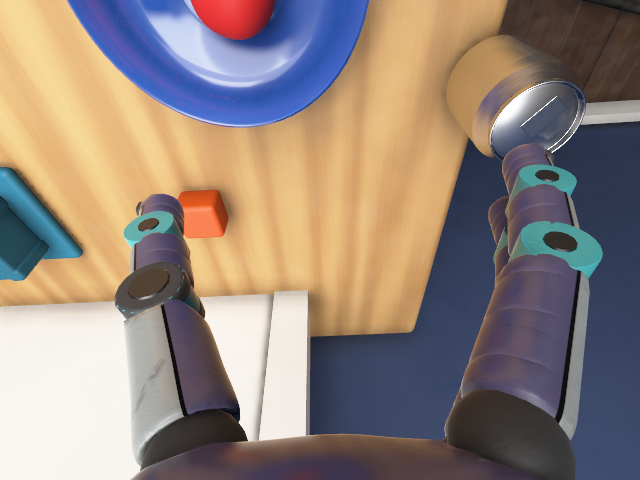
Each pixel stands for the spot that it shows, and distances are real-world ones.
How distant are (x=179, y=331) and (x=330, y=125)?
0.264 m

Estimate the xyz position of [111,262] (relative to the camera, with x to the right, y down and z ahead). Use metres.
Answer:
(-0.278, 0.030, 0.430)

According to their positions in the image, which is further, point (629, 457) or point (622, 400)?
point (622, 400)

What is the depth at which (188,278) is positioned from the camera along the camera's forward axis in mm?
86

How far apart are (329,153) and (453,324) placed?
431 mm

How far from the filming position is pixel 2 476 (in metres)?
0.340

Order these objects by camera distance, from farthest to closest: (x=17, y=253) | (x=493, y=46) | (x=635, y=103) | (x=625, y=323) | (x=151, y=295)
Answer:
(x=635, y=103) → (x=625, y=323) → (x=17, y=253) → (x=493, y=46) → (x=151, y=295)

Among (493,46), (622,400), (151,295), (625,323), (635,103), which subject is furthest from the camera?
(635,103)

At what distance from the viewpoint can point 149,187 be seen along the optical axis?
34.5 centimetres

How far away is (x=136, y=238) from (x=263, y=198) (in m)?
0.264

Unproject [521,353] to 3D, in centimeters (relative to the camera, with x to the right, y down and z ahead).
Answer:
(3.1, 1.8, 5.0)

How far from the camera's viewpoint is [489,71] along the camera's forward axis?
215mm

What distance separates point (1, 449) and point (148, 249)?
466 millimetres

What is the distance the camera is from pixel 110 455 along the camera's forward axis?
13.68 inches

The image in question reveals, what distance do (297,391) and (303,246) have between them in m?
0.173

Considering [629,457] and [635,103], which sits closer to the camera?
[629,457]

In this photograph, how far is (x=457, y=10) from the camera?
0.237 metres

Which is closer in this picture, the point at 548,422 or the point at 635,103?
the point at 548,422

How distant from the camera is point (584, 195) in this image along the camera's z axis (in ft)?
2.685

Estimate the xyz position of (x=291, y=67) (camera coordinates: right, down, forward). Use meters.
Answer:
(-0.022, -0.132, 0.246)

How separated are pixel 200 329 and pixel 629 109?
1.478 m

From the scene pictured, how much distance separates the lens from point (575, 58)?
99.2cm

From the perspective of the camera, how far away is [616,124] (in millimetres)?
1057
